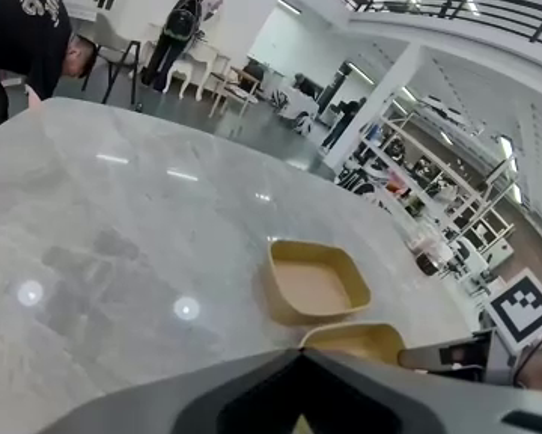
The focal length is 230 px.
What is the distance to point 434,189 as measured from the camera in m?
2.728

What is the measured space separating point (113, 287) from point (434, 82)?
493.3cm

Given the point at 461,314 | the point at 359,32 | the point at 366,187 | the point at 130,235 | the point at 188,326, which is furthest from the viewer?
the point at 359,32

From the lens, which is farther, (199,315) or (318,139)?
(318,139)

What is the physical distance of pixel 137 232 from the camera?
0.263m

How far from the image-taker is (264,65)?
4.143 m

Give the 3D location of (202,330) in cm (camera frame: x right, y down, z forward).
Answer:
(-7.2, 11.5, 21.4)

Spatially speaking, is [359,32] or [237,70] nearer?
[237,70]

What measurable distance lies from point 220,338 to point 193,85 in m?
3.401

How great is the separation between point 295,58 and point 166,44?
2.886m

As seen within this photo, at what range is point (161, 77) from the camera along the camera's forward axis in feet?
7.964

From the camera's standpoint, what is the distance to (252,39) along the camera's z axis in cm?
280.4

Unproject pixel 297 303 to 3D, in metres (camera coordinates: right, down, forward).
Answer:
(0.035, 0.118, 0.294)

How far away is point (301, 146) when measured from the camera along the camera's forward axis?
11.870 ft

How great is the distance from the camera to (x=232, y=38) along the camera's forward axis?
269.1 cm

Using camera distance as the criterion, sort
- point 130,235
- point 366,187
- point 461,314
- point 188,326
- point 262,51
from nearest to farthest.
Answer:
point 188,326
point 130,235
point 461,314
point 366,187
point 262,51

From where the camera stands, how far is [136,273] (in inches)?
8.86

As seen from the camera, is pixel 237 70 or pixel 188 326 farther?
pixel 237 70

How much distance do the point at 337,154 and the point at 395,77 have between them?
1.418 metres

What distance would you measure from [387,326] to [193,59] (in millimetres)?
3294

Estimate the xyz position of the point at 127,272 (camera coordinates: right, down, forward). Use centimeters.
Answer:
(-15.4, 5.5, 22.1)

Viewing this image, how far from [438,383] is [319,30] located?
550.1cm

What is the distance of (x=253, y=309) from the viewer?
261 mm
